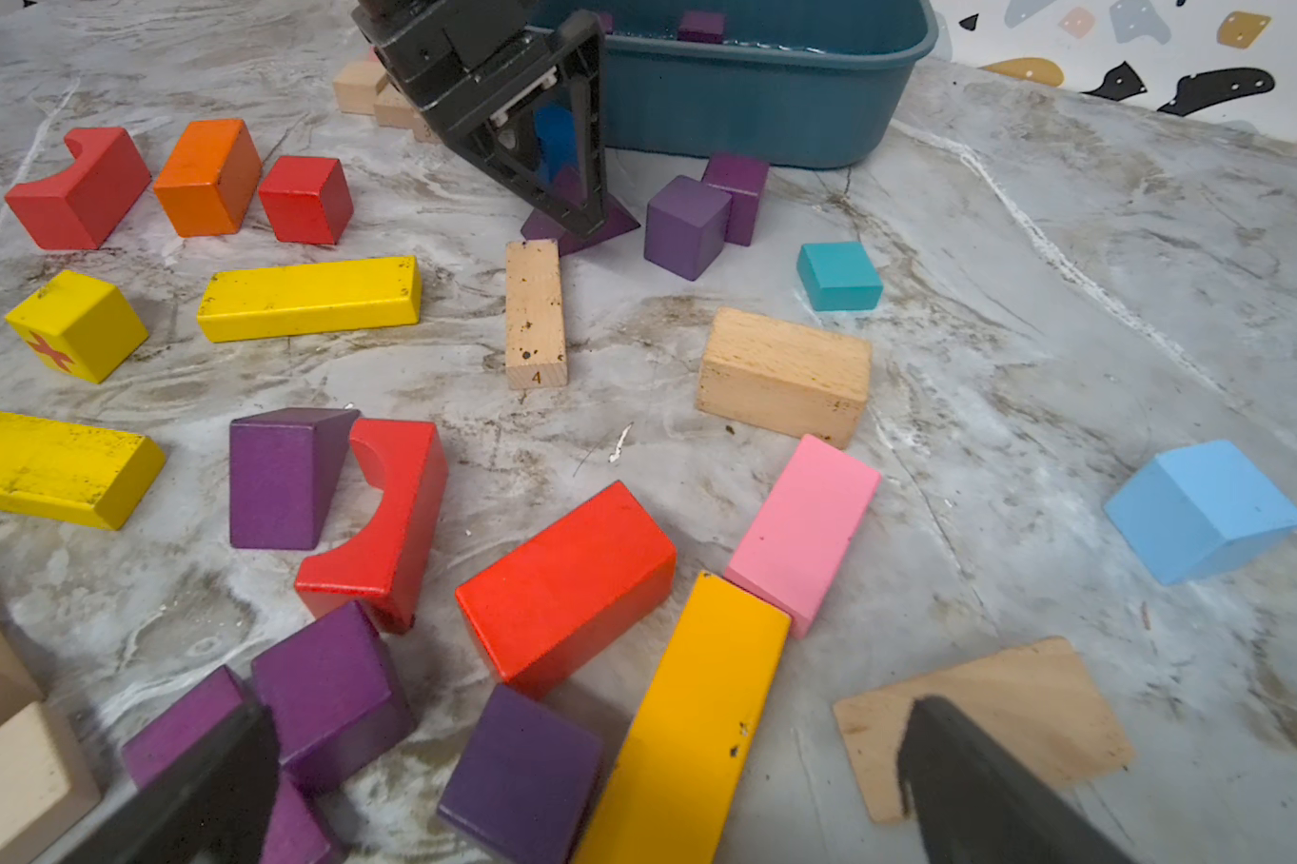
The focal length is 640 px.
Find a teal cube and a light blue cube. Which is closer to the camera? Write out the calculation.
Teal cube: pixel (839, 275), depth ≈ 28.7 cm
Light blue cube: pixel (1201, 506), depth ≈ 19.5 cm
Comparison: 19.5 < 28.7
Closer to the camera: light blue cube
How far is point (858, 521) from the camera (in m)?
0.208
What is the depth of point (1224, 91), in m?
0.423
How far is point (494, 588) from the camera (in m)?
0.179
